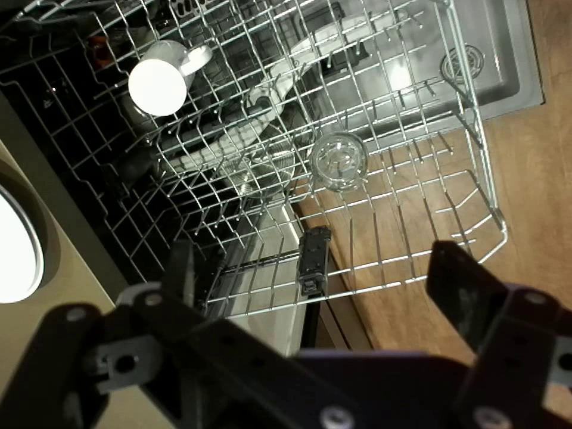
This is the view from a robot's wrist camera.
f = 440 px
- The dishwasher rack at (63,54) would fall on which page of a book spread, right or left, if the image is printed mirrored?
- Right
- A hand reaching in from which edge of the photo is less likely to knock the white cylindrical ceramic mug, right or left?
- Right
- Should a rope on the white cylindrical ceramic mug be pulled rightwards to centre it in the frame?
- Yes
